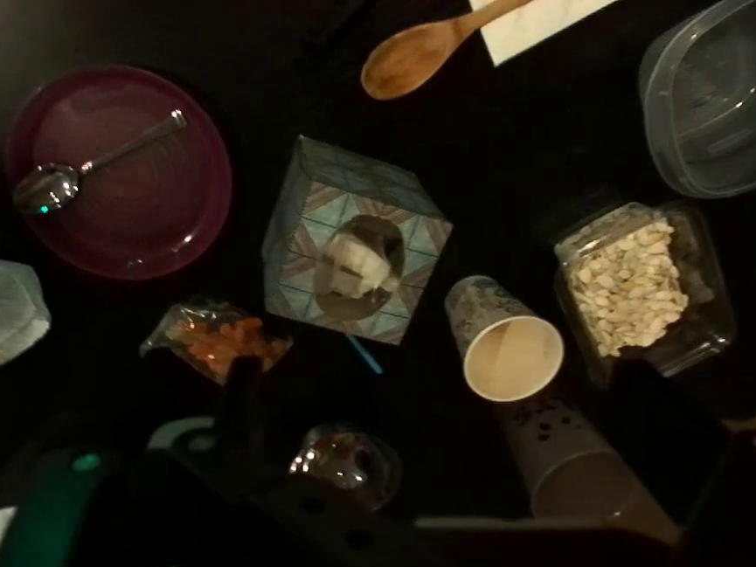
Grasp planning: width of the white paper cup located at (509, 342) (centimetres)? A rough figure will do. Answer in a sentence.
In reality, the white paper cup located at (509, 342) is 8 cm wide.

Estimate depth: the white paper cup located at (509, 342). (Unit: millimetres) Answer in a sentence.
Measured from the camera, the white paper cup located at (509, 342) is 580 mm away.

